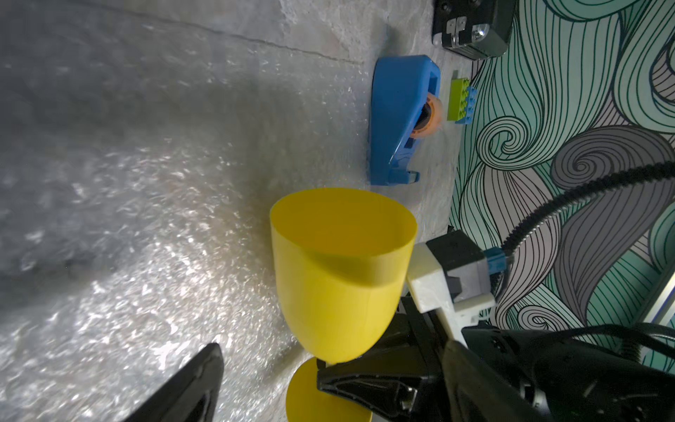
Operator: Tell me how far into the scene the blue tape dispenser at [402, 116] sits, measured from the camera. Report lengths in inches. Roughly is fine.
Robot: 9 inches.
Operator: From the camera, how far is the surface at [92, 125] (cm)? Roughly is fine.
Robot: 10 centimeters.
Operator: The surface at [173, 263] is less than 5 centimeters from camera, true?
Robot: No.
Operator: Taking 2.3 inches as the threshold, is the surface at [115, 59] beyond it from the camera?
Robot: Yes.
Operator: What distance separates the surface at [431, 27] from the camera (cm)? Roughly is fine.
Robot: 30 centimeters.
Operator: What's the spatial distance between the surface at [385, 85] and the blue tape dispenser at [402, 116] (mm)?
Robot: 32 millimeters.
